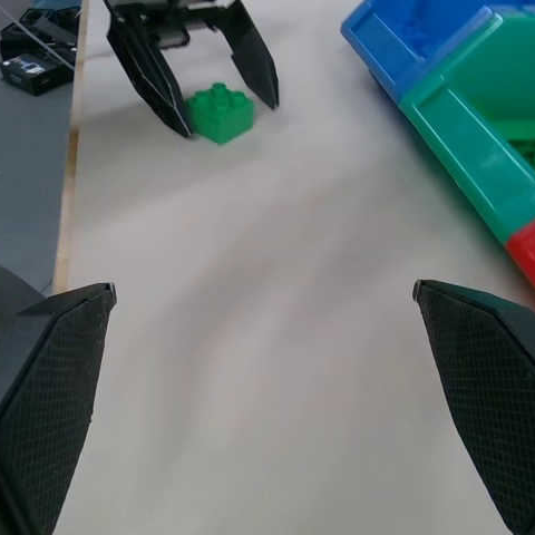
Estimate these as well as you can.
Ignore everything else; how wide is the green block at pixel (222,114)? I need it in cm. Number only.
3.8
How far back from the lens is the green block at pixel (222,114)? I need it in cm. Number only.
26.6
